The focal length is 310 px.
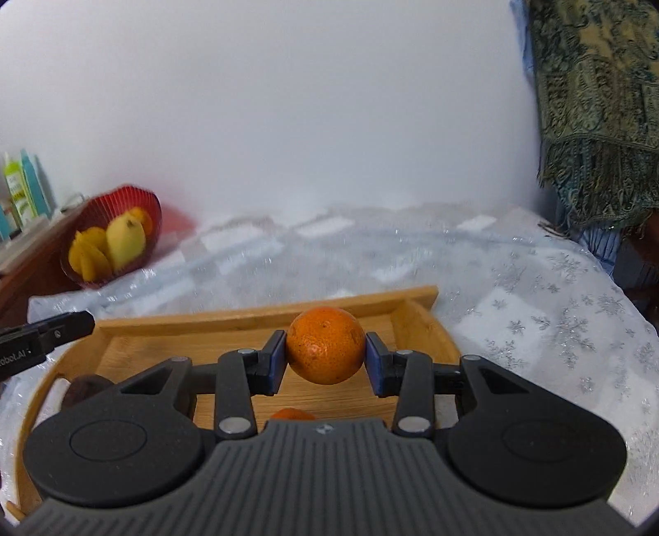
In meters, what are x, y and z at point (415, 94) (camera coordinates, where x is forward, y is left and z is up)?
(0.447, -0.150, 0.284)

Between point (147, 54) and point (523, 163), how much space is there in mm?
754

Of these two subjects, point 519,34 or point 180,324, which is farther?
point 519,34

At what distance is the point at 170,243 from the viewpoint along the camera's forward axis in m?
0.524

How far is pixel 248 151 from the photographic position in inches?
20.36

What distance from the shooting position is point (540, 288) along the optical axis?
0.269 meters

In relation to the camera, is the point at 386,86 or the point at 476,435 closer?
the point at 476,435

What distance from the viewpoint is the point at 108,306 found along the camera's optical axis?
0.344 m

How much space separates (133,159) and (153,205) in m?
0.155

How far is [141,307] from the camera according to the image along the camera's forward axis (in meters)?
0.338

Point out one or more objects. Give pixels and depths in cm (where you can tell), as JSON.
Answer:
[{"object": "small orange fruit", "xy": [291, 413]}, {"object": "orange tangerine", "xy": [325, 351], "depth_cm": 12.0}, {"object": "dark fruit", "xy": [84, 390], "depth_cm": 16.5}]

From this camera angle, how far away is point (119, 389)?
64mm

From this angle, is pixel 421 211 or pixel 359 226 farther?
pixel 421 211

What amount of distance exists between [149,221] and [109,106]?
0.294 m

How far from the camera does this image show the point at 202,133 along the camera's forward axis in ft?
1.634

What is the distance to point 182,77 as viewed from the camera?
0.436 meters

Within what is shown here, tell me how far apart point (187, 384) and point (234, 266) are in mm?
327

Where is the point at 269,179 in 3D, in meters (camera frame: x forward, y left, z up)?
(0.545, 0.105, 0.153)
